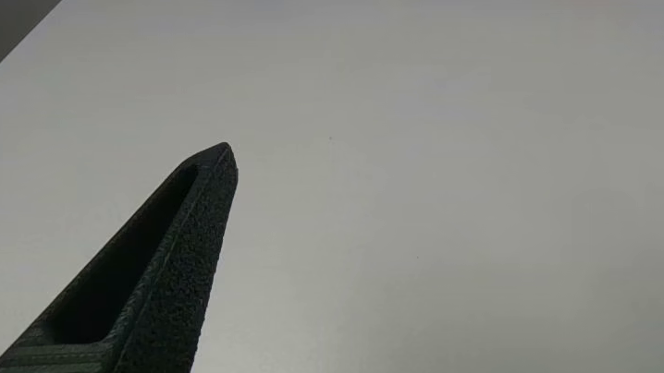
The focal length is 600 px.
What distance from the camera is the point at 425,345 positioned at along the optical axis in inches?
9.16

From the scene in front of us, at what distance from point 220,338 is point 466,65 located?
219mm

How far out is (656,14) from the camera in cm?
38.4

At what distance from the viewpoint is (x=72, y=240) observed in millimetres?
298

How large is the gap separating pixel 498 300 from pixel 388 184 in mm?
84

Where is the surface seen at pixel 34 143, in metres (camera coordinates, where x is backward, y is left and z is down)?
(-0.355, 0.161, -0.024)

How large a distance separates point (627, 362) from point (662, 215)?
0.082 m

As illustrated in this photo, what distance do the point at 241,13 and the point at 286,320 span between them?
0.872 feet

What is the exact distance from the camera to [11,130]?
366 mm

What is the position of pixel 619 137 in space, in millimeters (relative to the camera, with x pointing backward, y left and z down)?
(-300, -154, -27)

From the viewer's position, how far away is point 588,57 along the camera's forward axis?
1.166ft

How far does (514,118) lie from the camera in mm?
320

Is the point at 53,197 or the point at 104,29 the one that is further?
the point at 104,29

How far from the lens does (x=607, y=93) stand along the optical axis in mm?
327

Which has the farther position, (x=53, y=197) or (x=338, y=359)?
(x=53, y=197)

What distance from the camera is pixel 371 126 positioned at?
0.331 meters

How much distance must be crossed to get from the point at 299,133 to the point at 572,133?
14.9 centimetres

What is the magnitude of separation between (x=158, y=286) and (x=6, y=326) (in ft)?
0.700

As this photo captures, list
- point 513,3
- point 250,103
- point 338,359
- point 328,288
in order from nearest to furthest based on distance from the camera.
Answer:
point 338,359 → point 328,288 → point 250,103 → point 513,3

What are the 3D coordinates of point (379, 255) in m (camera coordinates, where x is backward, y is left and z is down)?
(-0.267, -0.022, 0.031)

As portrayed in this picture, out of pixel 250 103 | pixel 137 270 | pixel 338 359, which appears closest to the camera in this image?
pixel 137 270

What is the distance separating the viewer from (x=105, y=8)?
0.466 metres

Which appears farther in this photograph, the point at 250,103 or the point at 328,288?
the point at 250,103
